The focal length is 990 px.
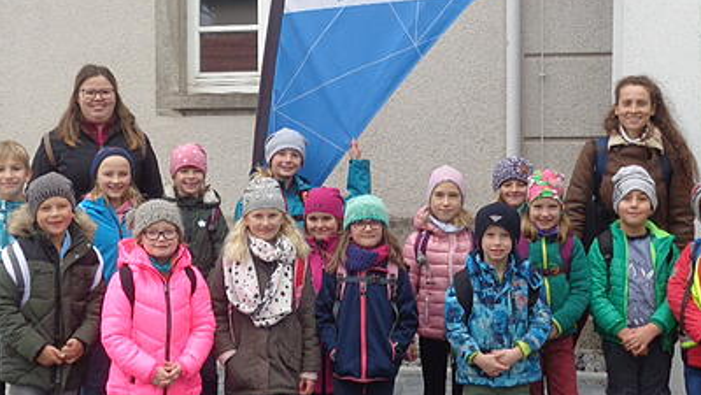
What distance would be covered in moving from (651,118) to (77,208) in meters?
2.71

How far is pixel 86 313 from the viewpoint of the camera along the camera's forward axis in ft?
13.5

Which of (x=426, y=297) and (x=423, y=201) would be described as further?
(x=423, y=201)

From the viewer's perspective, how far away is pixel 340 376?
4197 mm

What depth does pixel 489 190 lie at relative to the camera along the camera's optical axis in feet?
24.2

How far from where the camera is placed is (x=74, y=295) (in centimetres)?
406

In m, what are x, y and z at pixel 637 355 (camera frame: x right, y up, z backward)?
(1.28, -0.70, -4.40)

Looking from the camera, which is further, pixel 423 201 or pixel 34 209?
pixel 423 201

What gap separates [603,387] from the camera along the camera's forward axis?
264 inches

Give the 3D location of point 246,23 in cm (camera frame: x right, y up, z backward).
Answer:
(-84, 140, -804)

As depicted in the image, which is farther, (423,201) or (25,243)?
(423,201)

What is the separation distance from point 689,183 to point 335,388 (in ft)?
6.48

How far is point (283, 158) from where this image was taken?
4.66 m

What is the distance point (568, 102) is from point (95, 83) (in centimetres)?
376

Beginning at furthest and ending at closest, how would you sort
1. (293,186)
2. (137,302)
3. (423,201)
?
(423,201) > (293,186) > (137,302)

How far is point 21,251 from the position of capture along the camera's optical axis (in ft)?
13.0

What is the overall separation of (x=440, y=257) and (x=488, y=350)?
53 centimetres

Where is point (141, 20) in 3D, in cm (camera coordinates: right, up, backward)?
(-166, 140, -788)

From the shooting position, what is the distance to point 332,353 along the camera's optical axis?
4217 millimetres

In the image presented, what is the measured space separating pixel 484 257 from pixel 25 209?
188cm

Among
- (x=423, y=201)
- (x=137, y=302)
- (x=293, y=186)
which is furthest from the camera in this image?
(x=423, y=201)

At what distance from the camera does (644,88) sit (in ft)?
15.5

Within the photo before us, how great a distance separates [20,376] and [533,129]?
176 inches
